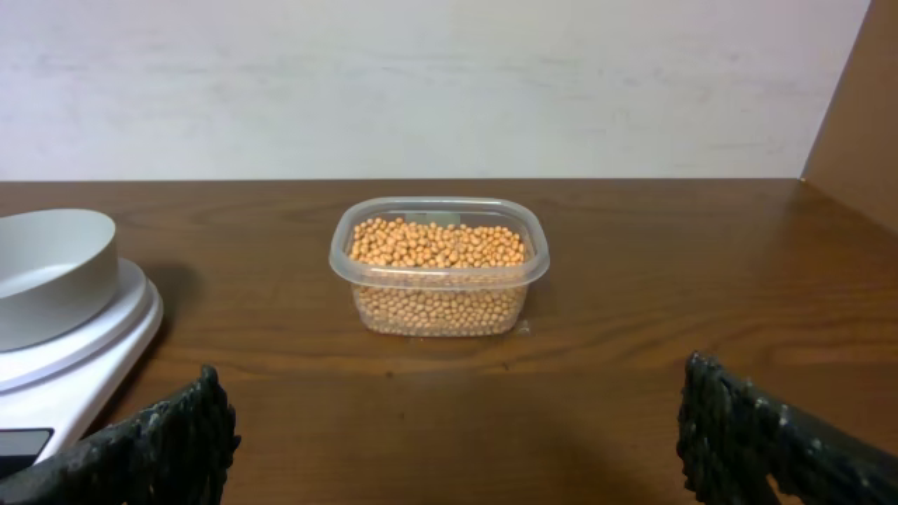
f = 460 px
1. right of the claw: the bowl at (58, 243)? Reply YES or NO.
NO.
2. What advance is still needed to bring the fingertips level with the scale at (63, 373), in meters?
0.146 m.
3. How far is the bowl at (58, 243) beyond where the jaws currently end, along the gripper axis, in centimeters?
22.3 cm.
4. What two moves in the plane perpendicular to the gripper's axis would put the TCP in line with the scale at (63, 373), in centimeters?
Left 23.4 cm, down 11.2 cm.
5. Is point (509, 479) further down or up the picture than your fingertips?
Down.
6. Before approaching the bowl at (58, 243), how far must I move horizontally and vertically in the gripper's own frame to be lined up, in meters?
Left 0.280 m, down 0.059 m.
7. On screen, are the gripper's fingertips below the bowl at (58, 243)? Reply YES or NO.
YES.
